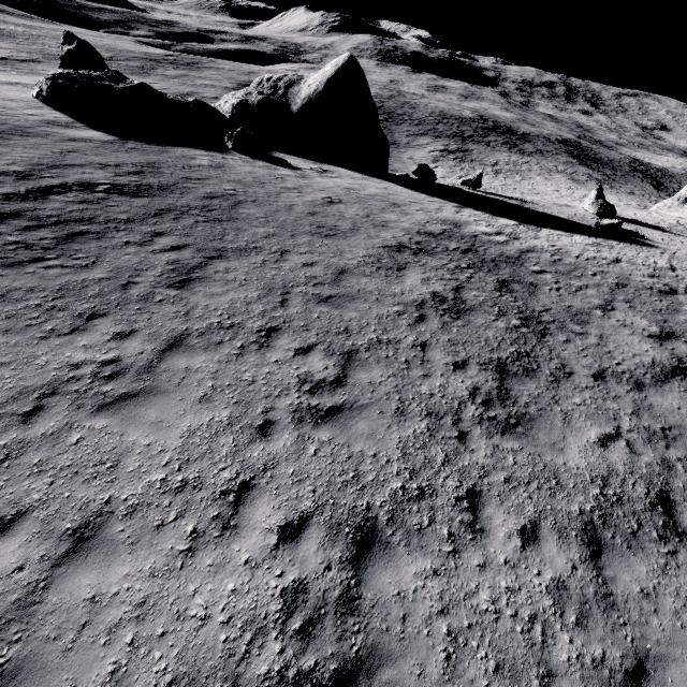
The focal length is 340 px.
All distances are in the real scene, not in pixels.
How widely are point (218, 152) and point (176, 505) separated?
19346 mm

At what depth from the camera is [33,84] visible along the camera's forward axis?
2927 cm

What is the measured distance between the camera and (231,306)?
9242mm

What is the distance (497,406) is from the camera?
8.18 m

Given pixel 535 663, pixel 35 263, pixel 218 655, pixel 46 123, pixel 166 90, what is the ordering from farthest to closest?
pixel 166 90, pixel 46 123, pixel 35 263, pixel 535 663, pixel 218 655

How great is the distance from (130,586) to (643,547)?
838 centimetres

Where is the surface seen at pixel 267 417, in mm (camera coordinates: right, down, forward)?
(-1526, 1483, 6926)

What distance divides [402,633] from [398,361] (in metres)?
5.41

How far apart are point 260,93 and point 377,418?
27692 millimetres

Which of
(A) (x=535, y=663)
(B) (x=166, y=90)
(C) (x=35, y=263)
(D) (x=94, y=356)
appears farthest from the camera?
(B) (x=166, y=90)

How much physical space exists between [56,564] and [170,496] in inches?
59.1

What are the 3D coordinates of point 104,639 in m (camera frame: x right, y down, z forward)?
(-2.92, 3.61, 4.20)

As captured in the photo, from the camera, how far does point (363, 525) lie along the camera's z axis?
223 inches

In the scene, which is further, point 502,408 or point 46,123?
point 46,123

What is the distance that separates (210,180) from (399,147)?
44850mm

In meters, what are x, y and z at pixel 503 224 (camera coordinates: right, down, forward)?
(8.83, -6.53, 18.91)

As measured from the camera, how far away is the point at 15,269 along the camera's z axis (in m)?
8.84

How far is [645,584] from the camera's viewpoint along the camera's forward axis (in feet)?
18.7

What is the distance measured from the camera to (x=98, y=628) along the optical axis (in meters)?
4.26

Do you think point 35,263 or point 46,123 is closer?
point 35,263

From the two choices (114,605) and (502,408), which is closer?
(114,605)

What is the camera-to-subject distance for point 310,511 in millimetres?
5703

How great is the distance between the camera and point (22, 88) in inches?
1027
